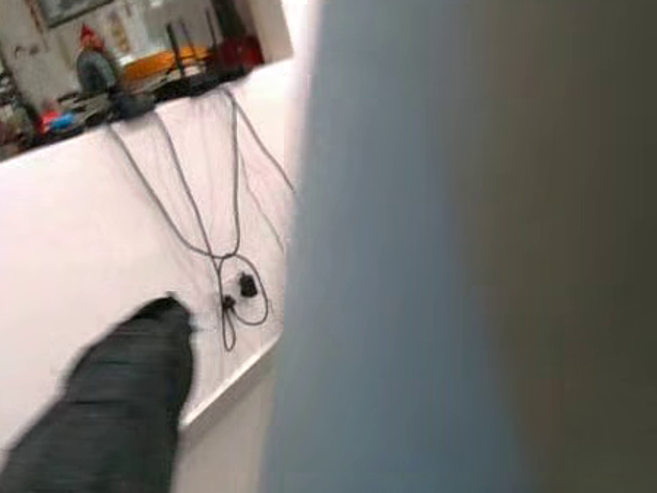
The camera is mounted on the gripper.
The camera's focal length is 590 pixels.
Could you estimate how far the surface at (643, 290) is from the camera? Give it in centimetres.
6.8 cm
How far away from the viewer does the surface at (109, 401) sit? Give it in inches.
2.8 in
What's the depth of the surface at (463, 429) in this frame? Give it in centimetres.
6.2 cm
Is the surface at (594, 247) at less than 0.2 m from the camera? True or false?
True
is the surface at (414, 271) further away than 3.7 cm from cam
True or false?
True
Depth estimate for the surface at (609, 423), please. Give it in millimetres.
62 mm
